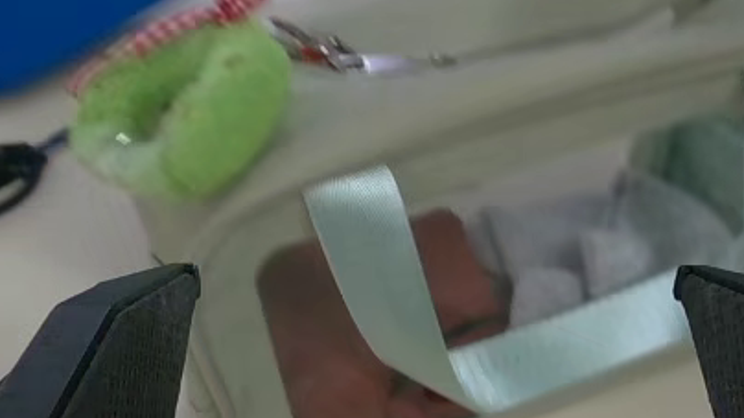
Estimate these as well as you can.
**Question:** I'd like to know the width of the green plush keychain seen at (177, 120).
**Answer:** Around 5.9 cm, I'd say.

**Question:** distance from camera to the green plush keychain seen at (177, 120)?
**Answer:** That's 17.3 cm.

